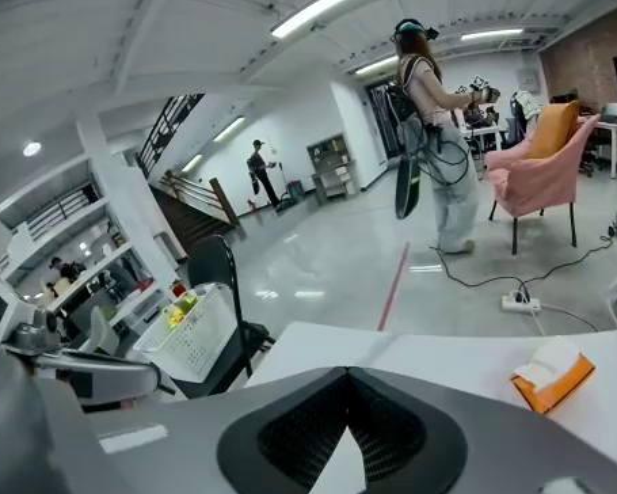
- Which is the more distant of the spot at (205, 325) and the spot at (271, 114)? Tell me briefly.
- The spot at (271, 114) is deeper.
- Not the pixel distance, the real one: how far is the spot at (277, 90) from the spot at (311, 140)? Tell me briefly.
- Just about 1.25 m.
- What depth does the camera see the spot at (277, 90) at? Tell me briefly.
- Its depth is about 3.72 m.
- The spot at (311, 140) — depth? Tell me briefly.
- 4.17 m or so.
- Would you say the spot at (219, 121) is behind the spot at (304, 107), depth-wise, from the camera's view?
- Yes
